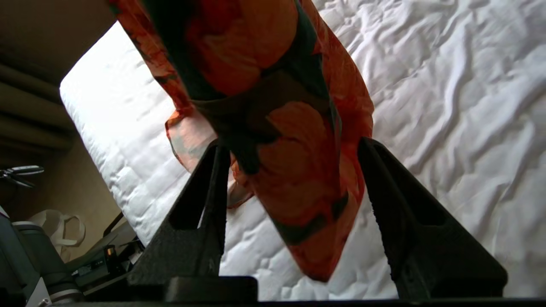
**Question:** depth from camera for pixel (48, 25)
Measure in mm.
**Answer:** 1282 mm.

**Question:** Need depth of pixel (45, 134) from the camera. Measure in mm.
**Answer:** 1390 mm.

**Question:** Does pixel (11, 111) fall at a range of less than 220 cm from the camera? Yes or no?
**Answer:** Yes.

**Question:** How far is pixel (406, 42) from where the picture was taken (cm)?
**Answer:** 54.2 cm.

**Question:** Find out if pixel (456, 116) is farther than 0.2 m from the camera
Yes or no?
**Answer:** Yes.

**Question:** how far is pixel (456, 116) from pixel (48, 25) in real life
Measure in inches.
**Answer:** 66.8 in.

